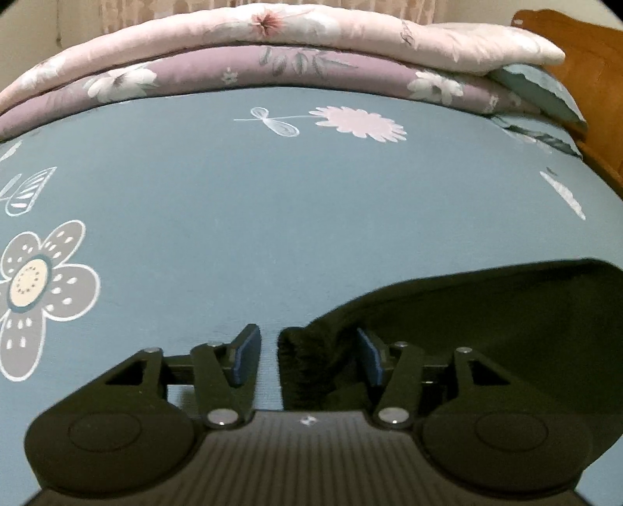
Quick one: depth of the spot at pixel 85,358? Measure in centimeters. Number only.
13.3
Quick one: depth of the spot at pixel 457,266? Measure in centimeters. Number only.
21.4
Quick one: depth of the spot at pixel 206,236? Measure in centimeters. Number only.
21.3
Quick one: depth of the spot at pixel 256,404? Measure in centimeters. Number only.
13.2
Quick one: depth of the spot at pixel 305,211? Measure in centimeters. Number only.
24.1
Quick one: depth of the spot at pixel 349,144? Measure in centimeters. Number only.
34.3
